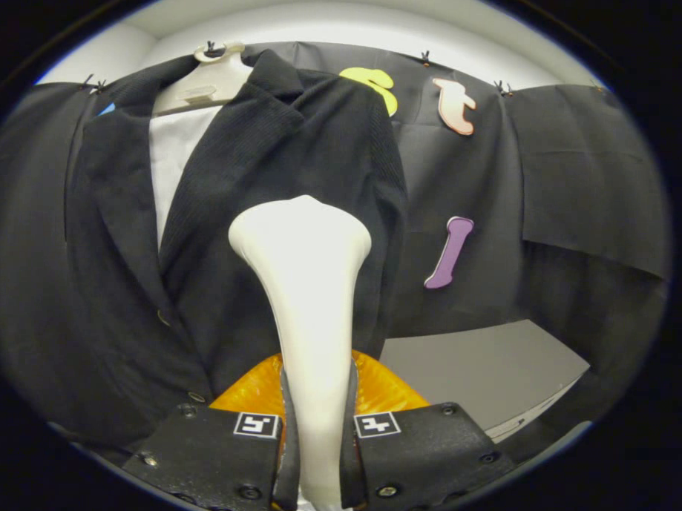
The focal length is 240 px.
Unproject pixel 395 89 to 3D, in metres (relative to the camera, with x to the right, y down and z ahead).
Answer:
(0.197, -0.627, 0.583)

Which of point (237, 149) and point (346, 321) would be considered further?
point (237, 149)

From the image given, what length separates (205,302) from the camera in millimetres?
177

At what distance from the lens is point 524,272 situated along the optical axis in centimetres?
76.3

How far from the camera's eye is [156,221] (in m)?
0.162

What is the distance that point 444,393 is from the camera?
297mm

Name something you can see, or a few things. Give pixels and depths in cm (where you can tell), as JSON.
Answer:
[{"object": "white garment steamer", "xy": [309, 304], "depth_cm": 11.9}, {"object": "dark pinstriped jacket", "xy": [247, 163], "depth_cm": 16.4}, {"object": "cream hanger", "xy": [205, 81]}]

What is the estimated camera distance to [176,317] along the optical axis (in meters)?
0.171

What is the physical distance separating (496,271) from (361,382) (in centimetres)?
92.3

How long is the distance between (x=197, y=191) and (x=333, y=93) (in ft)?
0.565

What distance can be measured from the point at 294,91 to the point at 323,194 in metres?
0.129

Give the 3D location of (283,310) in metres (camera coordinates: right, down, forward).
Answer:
(-0.030, 0.033, 0.119)

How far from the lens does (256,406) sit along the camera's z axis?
2.88 inches

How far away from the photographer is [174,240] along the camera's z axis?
15.6 centimetres

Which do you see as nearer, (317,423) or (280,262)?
(317,423)

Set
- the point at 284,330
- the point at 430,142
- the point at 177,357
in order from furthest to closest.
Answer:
the point at 430,142
the point at 177,357
the point at 284,330

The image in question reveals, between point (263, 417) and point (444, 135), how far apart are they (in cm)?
86.4

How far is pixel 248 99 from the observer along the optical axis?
6.12 inches
